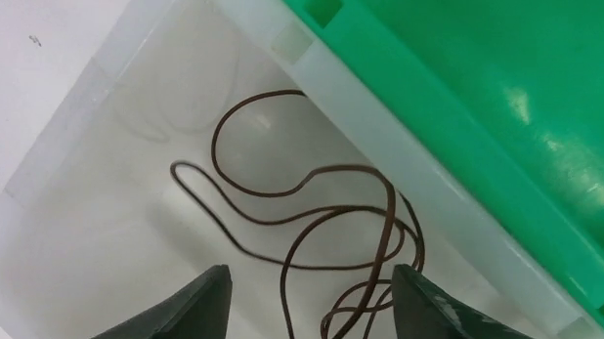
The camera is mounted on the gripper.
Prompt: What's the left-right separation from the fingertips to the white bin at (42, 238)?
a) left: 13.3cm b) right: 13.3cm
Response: a

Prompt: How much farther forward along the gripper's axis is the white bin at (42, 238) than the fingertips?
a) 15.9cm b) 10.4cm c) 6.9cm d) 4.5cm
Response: d

